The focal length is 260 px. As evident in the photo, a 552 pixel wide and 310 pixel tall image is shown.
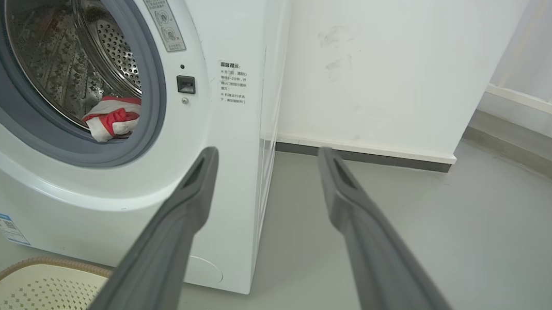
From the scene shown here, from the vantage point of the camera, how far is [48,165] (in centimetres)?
42.6

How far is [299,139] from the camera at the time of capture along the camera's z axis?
1.005m

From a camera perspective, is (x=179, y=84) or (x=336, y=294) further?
(x=336, y=294)

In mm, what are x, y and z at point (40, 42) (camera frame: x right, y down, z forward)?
(-528, -252, 513)

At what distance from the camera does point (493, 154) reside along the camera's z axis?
1.148 metres

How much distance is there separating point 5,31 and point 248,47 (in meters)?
0.453

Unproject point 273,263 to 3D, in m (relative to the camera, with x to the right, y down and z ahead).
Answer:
(-0.006, 0.269, 0.648)

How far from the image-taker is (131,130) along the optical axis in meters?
0.460

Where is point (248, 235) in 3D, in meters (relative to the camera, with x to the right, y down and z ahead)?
(-0.048, 0.136, 0.438)

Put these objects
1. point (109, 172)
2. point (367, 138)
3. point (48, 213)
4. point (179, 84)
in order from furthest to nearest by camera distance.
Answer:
point (367, 138)
point (48, 213)
point (109, 172)
point (179, 84)

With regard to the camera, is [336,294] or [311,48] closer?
[336,294]

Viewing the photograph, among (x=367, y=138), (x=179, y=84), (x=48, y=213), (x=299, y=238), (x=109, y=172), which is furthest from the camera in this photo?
(x=367, y=138)

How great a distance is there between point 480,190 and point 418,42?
0.595m

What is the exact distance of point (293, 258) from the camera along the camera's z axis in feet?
2.184

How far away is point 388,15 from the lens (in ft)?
2.370

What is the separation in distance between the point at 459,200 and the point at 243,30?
0.959 m

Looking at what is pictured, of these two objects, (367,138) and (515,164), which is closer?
(367,138)

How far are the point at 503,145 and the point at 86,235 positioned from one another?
61.62 inches

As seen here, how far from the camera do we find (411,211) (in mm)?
835

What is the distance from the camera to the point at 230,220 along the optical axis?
419 mm

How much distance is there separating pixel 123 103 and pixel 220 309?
0.488 m

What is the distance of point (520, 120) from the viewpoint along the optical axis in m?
1.267

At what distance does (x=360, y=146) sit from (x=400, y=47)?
369 mm
